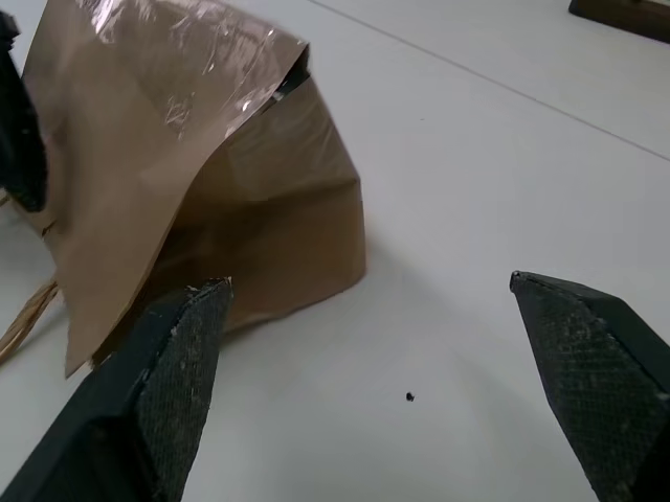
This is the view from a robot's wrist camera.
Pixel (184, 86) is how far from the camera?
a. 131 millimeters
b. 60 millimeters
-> a
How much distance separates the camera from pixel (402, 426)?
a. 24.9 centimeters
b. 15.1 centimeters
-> b
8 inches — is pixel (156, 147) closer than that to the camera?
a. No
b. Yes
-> b
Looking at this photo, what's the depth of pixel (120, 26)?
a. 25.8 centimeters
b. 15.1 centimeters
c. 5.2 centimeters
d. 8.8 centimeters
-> b
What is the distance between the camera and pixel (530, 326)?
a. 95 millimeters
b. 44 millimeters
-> a
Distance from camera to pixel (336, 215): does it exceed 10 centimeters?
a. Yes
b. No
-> a
